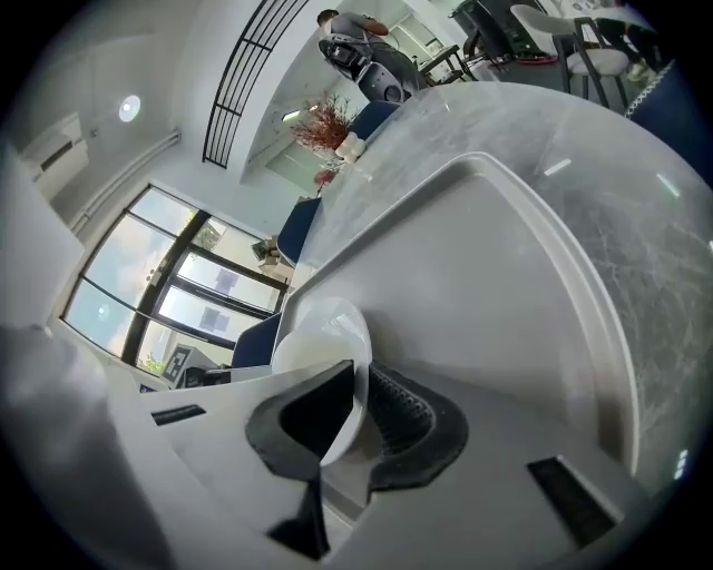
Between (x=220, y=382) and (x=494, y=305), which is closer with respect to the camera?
(x=494, y=305)

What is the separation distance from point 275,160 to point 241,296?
4.370m

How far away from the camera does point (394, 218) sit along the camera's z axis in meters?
0.176

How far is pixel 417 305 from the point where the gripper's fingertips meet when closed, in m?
0.064

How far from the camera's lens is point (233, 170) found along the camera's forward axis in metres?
3.278

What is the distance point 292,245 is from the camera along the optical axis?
0.654 meters

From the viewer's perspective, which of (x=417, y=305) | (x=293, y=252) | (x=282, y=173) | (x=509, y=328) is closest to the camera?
(x=509, y=328)

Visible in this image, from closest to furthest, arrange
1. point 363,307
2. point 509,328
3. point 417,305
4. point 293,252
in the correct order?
point 509,328 → point 417,305 → point 363,307 → point 293,252

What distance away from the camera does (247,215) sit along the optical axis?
11.326 ft

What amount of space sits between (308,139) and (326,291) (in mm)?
568

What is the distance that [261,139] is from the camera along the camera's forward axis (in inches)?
120.53

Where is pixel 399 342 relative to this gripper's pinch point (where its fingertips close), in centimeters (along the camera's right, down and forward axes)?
(3.9, -0.4, 1.9)

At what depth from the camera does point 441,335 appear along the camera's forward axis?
10.2cm

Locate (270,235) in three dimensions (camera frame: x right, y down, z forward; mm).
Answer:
(-2125, -1053, 3701)

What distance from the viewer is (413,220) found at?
16.0 cm

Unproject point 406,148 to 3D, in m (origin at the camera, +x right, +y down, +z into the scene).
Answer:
(0.092, -0.255, 0.274)

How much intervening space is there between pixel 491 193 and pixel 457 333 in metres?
0.107

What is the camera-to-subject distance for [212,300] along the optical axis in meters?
2.678

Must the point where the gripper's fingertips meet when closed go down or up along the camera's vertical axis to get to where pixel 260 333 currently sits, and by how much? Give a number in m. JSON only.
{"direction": "down", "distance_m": 0.123}

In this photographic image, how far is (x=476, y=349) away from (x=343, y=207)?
16.13 inches

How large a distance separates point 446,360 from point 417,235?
0.355ft

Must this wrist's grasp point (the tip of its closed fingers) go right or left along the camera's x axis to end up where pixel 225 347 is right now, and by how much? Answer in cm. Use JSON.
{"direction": "left", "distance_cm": 250.8}

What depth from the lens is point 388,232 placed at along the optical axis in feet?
0.612

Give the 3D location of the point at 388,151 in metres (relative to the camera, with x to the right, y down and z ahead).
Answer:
(0.069, -0.301, 0.340)

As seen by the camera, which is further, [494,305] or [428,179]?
[428,179]

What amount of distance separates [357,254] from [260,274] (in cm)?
394.0

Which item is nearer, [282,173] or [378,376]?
[378,376]
